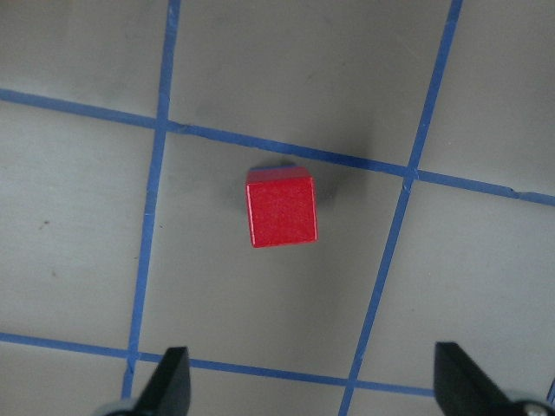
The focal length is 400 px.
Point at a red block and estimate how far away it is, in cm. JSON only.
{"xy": [280, 192], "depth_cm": 32.0}
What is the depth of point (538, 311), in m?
0.441
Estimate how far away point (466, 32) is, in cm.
35.7
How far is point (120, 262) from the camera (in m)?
0.395
